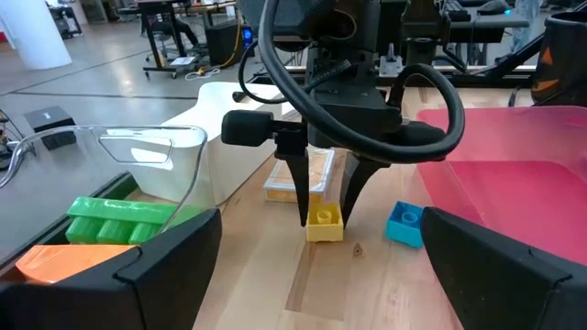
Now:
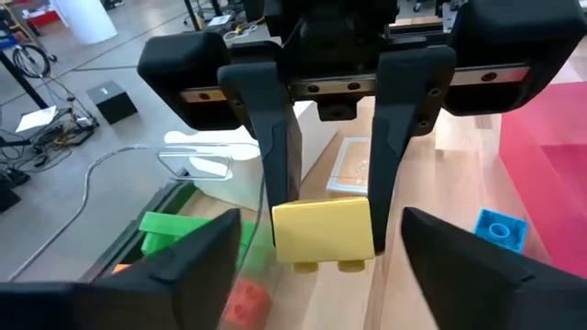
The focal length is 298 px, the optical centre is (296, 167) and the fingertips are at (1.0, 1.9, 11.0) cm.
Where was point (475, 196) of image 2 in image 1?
[395, 193]
